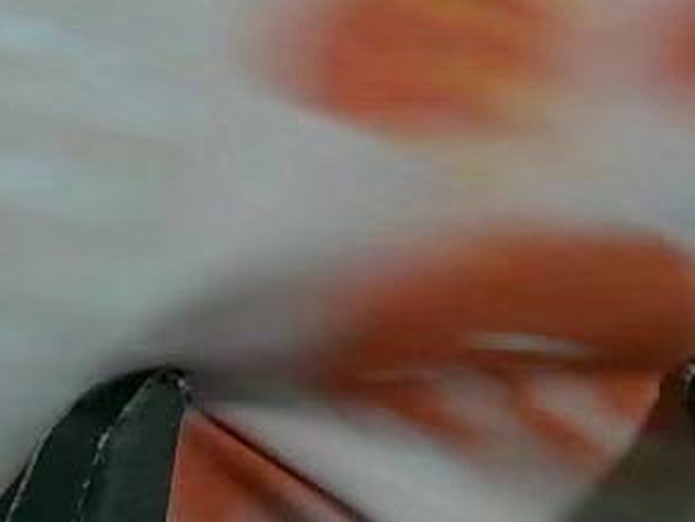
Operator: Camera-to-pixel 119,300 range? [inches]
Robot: Close to 4.0 inches.
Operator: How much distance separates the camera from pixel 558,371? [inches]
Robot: I'd estimate 4.2 inches.
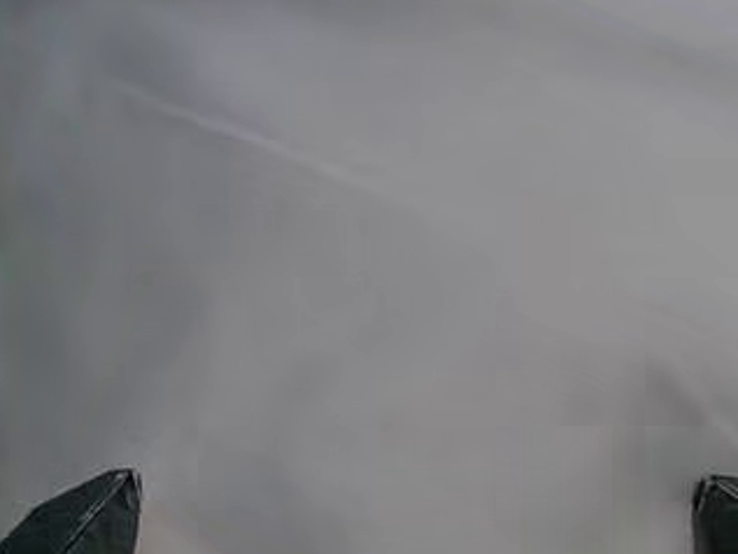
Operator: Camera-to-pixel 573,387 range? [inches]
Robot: Close to 4.3 inches.
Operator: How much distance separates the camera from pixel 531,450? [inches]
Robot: I'd estimate 4.2 inches.
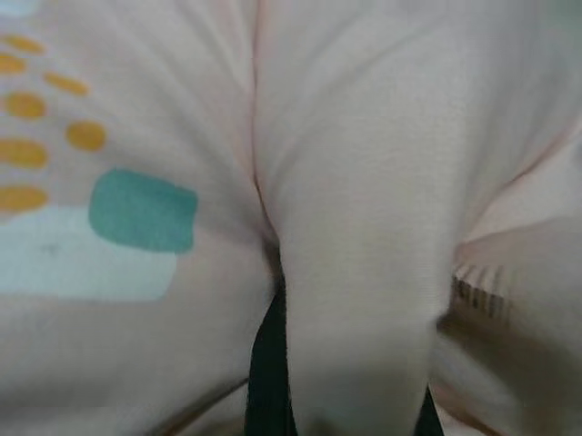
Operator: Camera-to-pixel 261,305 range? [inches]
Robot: Close to 3.2 inches.
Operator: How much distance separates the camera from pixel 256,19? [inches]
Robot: I'd estimate 3.8 inches.
